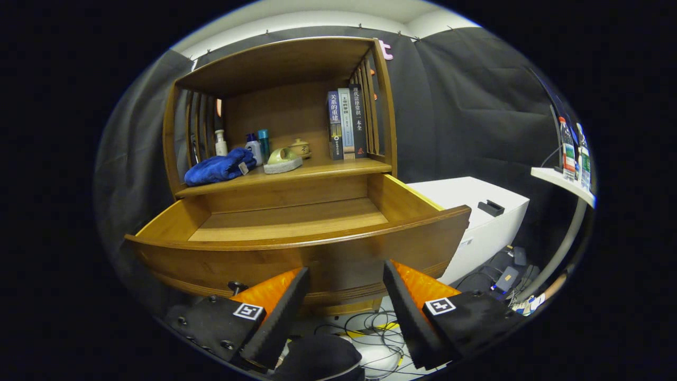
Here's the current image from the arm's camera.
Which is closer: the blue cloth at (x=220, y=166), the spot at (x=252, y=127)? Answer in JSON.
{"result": "blue cloth at (x=220, y=166)"}

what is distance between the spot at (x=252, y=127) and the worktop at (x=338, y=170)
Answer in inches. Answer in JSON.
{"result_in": 20.5}

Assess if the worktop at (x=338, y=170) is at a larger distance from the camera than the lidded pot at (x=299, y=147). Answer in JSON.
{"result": false}

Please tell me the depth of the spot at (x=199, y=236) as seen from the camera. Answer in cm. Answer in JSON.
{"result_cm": 32.2}

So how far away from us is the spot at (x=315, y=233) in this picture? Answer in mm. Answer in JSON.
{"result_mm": 350}

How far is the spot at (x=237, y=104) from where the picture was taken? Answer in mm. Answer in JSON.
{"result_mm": 541}

